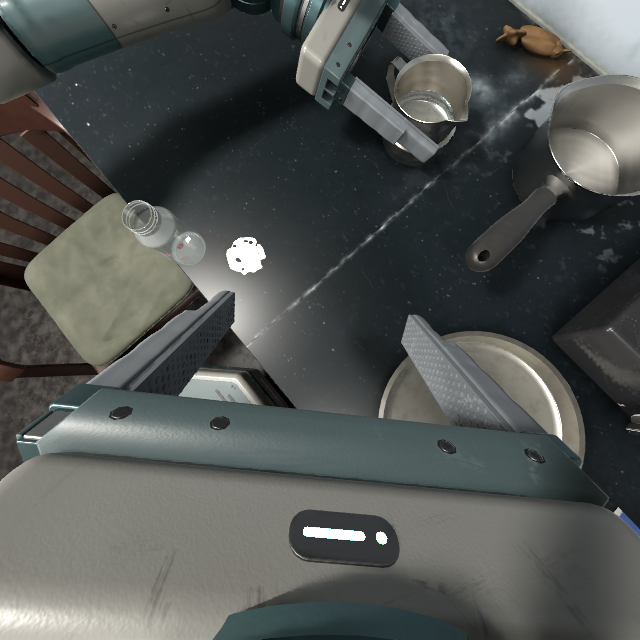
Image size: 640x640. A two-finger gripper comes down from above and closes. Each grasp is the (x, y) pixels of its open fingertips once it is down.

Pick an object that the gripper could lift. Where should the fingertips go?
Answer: [[507, 201], [536, 233]]

